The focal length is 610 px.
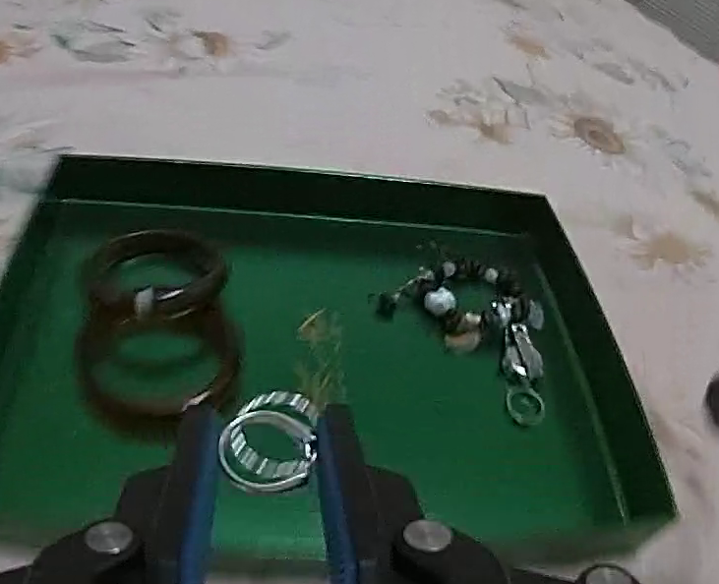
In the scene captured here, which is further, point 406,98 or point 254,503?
point 406,98

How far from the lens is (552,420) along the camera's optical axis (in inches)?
11.28

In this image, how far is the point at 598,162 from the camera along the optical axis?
0.47 metres

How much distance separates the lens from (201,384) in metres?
0.26

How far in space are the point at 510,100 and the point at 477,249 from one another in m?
0.22

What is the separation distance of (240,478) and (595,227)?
0.969 feet

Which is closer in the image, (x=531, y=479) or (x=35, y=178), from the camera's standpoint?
(x=531, y=479)

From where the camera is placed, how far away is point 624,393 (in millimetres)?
274

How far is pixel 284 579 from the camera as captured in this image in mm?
208

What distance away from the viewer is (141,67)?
1.494 feet

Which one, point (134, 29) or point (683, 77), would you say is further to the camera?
point (683, 77)

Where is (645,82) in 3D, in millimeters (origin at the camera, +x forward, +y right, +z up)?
(655, 361, 249)

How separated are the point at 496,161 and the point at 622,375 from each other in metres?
0.21

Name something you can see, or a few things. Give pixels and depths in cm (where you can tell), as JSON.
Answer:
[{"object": "beaded bracelet", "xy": [460, 304]}, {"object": "bed", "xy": [178, 61], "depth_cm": 47.1}, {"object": "small silver ring", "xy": [267, 447]}, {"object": "green tray", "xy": [602, 346], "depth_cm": 29.7}]

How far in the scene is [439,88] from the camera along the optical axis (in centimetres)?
51.1

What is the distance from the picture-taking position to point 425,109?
47.8cm

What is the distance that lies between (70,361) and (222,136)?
0.681ft

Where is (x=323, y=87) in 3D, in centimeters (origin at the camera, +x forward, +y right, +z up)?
(47.3, -2.7, 16.6)
